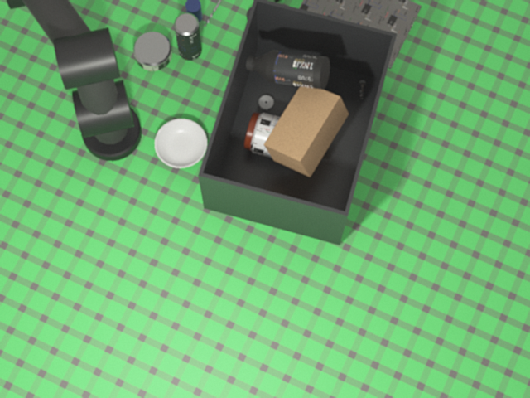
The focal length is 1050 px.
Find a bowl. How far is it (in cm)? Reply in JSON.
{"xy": [180, 143], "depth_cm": 228.0}
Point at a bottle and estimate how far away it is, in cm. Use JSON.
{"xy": [291, 69], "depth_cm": 209.5}
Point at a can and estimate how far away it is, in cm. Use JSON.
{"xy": [188, 36], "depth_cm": 222.5}
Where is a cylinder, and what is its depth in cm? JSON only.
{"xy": [194, 8], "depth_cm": 231.7}
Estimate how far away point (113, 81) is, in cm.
206.9
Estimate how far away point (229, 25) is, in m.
2.369
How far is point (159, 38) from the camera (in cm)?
232.0
